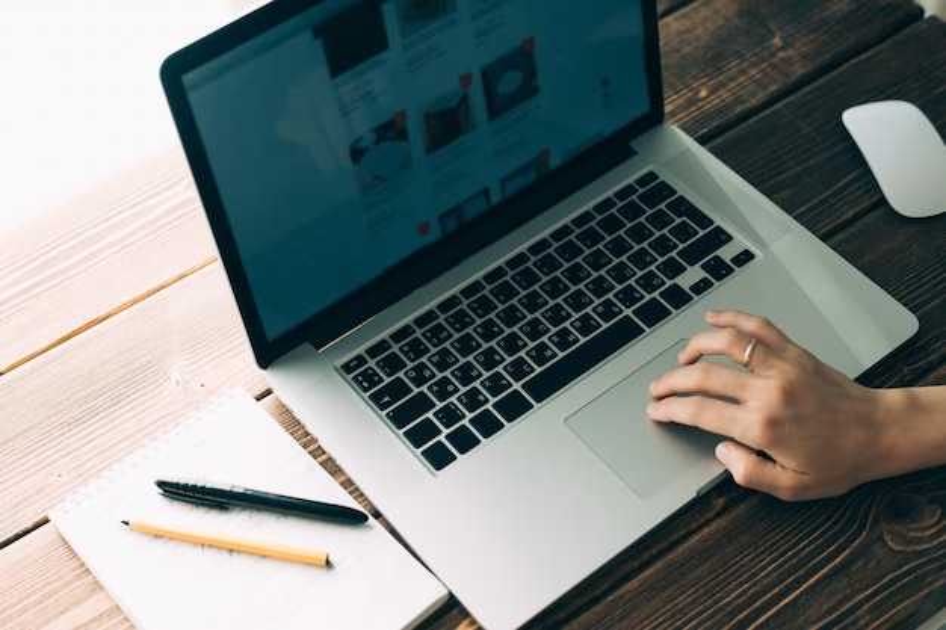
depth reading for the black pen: 44.6 inches
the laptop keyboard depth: 47.4 inches
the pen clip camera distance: 44.9 inches
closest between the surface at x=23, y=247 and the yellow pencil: The yellow pencil
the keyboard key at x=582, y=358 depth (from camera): 46.7 inches
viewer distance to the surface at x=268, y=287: 45.6 inches
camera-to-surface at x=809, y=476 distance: 43.6 inches
